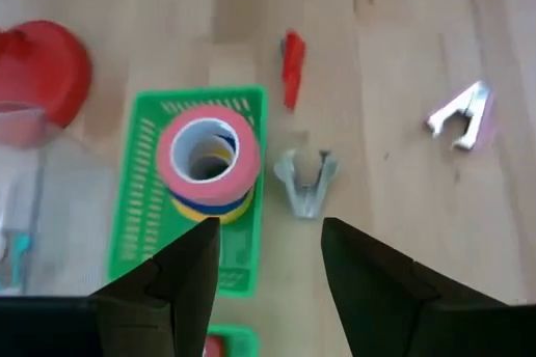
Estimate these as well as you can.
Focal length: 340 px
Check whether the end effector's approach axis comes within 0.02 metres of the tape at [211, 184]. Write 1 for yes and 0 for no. 0
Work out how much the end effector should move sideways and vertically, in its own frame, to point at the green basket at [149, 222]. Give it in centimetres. left: 9, down: 8
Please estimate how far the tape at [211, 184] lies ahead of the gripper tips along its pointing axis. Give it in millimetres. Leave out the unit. 90
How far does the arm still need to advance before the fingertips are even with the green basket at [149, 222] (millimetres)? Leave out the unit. 160
